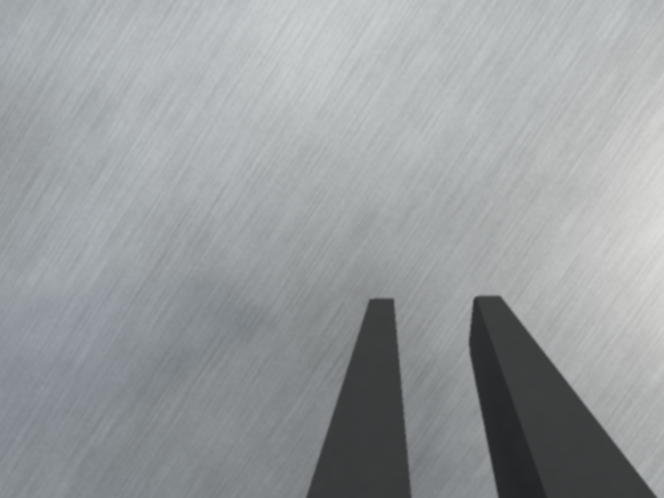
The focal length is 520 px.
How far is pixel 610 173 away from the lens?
0.113 metres

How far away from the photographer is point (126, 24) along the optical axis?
11.5cm

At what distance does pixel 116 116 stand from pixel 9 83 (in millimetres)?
23

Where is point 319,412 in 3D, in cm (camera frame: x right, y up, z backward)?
(-0.3, -3.8, -11.9)

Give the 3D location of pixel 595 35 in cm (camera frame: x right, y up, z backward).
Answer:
(5.8, 4.7, -11.1)

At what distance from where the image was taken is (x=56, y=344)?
120mm

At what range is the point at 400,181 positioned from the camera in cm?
11.5

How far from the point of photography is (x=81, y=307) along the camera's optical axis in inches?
4.71

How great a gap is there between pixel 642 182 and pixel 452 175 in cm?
4.3

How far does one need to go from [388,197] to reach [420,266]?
1.7cm

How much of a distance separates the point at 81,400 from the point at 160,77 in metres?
0.074

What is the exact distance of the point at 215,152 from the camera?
0.381 feet

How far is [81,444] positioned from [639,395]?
0.129m

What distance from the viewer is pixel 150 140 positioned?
117mm

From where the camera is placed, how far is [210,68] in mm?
115

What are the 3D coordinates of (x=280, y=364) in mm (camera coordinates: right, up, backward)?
(-11, -26, -119)

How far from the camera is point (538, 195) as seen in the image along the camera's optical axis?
114 mm
